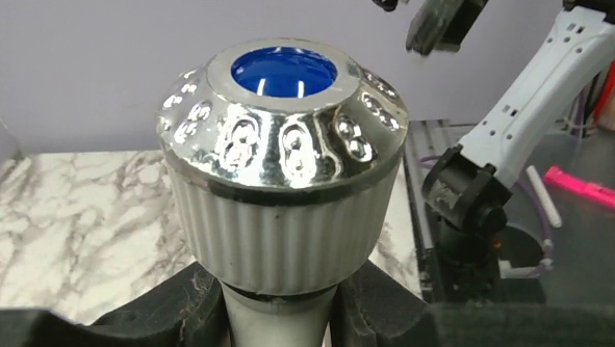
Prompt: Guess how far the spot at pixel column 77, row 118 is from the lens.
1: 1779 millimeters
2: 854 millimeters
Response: 2

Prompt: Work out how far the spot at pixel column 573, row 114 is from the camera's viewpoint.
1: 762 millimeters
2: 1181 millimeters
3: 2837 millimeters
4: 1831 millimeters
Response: 1

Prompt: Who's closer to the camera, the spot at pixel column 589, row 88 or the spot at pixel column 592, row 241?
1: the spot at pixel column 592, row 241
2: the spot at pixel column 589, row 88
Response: 1

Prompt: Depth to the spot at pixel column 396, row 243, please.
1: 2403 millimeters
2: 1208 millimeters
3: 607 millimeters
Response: 3

